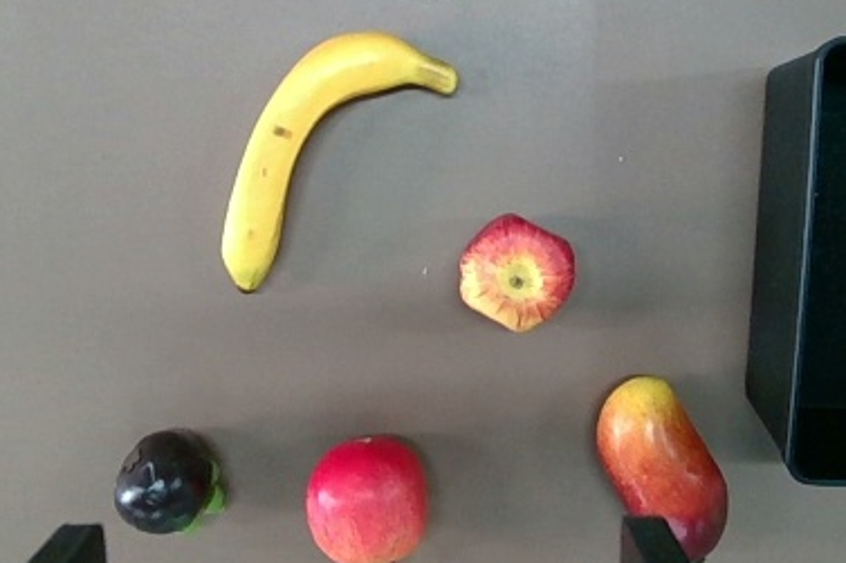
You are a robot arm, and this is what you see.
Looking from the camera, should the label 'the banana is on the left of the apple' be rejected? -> no
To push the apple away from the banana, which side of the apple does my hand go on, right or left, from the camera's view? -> left
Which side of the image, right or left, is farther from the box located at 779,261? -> left
